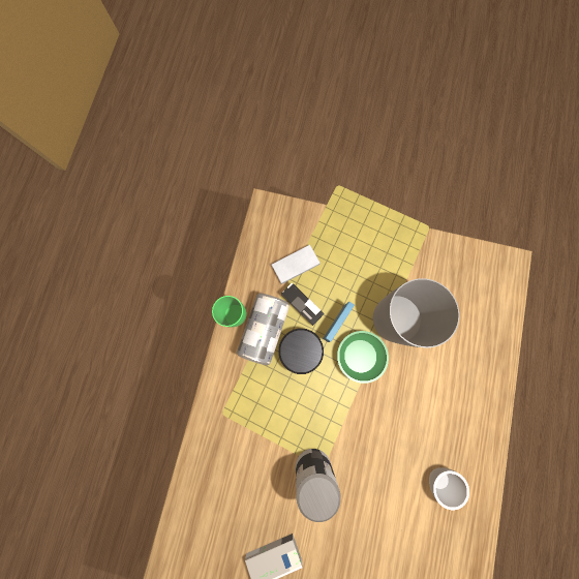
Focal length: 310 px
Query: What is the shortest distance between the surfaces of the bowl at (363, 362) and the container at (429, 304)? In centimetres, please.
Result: Approx. 0.7cm
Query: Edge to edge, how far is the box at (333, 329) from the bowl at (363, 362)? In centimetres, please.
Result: Approx. 1.9cm
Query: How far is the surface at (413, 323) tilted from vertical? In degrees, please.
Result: Approx. 90 degrees
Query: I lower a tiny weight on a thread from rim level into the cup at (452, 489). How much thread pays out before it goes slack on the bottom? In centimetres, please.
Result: Approx. 4.2cm
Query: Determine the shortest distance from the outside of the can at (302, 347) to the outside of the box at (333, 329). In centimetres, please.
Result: Approx. 0.7cm
